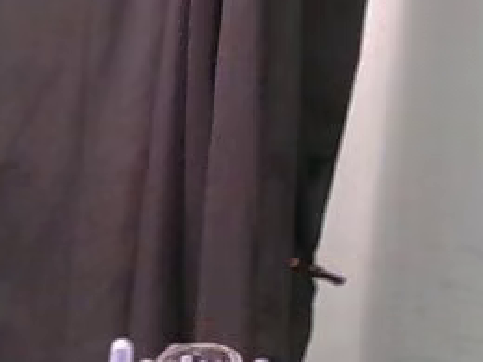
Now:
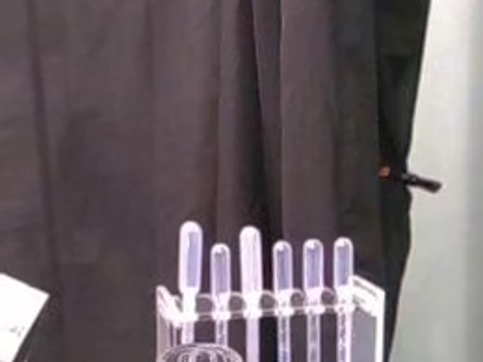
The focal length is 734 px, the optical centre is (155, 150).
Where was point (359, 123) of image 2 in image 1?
[277, 224]
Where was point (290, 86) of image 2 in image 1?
[217, 183]
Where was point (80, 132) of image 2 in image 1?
[3, 197]
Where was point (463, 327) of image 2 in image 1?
out of view
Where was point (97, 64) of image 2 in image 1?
[27, 132]
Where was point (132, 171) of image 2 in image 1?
[51, 241]
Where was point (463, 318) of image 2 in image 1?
out of view
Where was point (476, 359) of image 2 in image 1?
out of view
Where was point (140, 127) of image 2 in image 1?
[63, 198]
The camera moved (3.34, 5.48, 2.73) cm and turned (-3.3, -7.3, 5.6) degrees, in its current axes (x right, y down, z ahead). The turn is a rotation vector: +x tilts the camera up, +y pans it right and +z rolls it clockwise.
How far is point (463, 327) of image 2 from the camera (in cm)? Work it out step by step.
Same point in image 1: out of view, so can't triangulate
Depth by eye: about 123.1 cm
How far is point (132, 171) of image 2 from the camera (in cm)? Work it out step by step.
Same point in image 1: (51, 241)
Lens distortion: small
With the camera's turn undone = (51, 241) rotated by (3.3, 7.3, -5.6) degrees = (153, 203)
Parallax in y = 203 - 171 = 32 px
Pixels from centre = 203 - 150 = 53 px
Depth = (focal length * move down - pixels from centre * move ahead) / parallax = (734 * 5.48 - 53 * 2.73) / 32 = (4022.32 - 144.69) / 32 = 3877.63 / 32 = 121.2 cm
